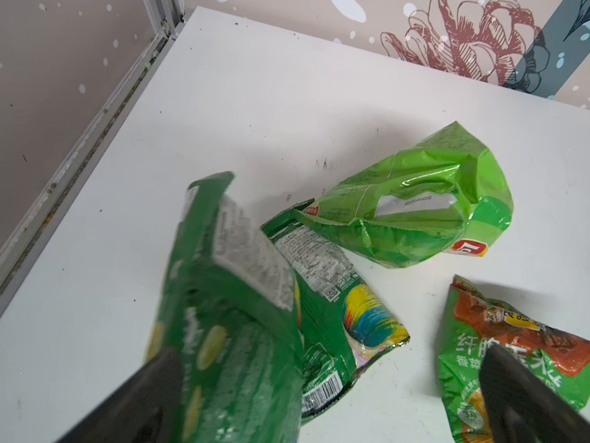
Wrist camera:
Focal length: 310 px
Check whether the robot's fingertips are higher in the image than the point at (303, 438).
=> Yes.
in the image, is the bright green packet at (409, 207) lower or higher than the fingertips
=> In the image, the bright green packet at (409, 207) appears higher than the fingertips.
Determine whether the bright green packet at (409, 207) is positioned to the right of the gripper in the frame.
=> Yes.
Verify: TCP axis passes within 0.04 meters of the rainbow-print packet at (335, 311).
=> No.
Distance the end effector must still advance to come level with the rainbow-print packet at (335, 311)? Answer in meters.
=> 0.118 meters or so.
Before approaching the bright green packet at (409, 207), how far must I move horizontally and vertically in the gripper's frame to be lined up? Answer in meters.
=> To center the bright green packet at (409, 207) on the tool axis, the gripper moves 0.062 meters right and 0.027 meters down.
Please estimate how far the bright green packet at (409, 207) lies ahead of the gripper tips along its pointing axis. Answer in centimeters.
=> 13.4 centimeters forward.
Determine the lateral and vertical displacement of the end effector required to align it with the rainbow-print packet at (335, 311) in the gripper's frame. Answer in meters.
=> It's 0.007 meters right and 0.109 meters down in the gripper's frame.
